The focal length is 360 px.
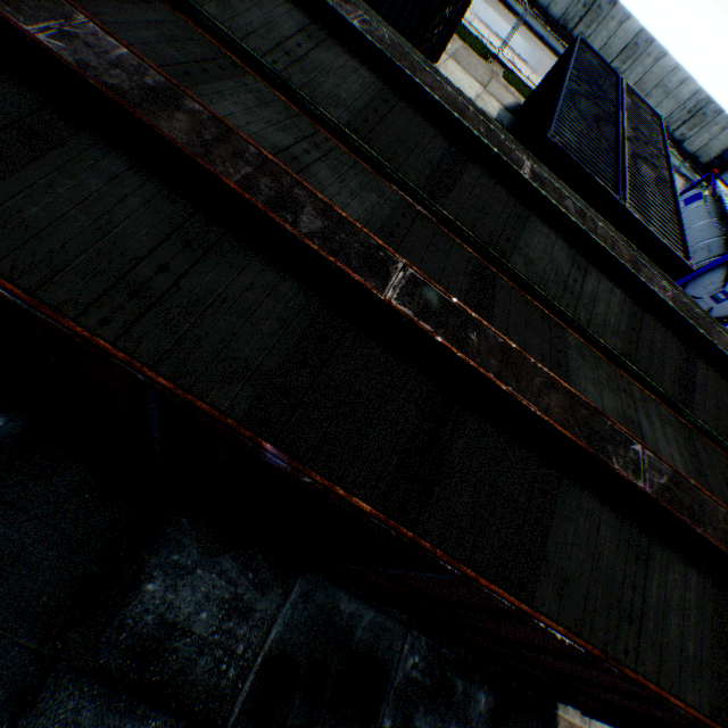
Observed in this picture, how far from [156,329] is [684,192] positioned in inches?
950

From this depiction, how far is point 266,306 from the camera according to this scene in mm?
2639

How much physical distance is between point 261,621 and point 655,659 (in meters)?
4.35

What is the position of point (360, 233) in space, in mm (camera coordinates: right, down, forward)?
(-33, -1092, 3051)

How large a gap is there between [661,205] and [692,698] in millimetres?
12686

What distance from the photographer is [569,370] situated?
4.01m

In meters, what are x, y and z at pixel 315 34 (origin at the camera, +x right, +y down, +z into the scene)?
(-0.59, -4.04, 4.47)

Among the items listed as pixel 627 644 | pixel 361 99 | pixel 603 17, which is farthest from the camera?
pixel 603 17

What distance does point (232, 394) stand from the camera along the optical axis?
2.37 m

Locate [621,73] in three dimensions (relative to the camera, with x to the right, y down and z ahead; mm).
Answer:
(19365, -21845, 27359)

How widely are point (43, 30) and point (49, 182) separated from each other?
1.13 meters

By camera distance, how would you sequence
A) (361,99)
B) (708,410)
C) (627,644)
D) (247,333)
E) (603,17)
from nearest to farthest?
1. (247,333)
2. (627,644)
3. (361,99)
4. (708,410)
5. (603,17)

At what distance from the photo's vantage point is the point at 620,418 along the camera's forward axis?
13.3 feet

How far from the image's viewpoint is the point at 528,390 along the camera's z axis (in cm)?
319

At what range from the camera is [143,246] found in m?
2.43

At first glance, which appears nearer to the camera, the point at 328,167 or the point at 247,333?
the point at 247,333

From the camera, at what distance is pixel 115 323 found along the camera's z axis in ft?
7.33

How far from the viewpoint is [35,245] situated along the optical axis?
7.20 feet

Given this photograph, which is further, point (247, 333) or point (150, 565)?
point (150, 565)

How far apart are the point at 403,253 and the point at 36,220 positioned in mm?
2717

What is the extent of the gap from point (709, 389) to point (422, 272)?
204 inches

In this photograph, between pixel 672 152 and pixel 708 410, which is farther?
pixel 672 152

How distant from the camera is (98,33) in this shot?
2.67 metres
